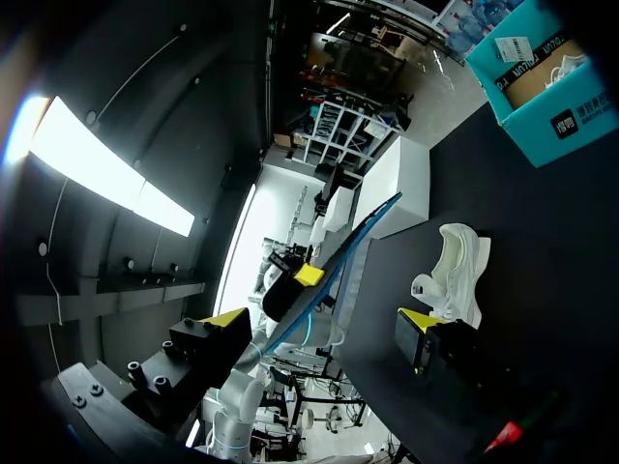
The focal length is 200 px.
Pixel x=188, y=276 or pixel x=329, y=159: which one is nearer the camera? Answer in a sentence. Answer: It looks like pixel x=188, y=276 is nearer.
what is distance of pixel x=151, y=215 to the camera
Measure in m. Roughly is fine. Answer in a sentence. Answer: It's about 1.3 meters away.
From where this photo was taken, how far away is pixel x=452, y=93, in m? Roughly is fine. Answer in a sentence. Answer: The depth is 1.6 meters.
Give me the range from the camera to pixel x=172, y=289. Measure in m. Roughly is fine. Tell me briefly. Answer: Roughly 2.8 meters.
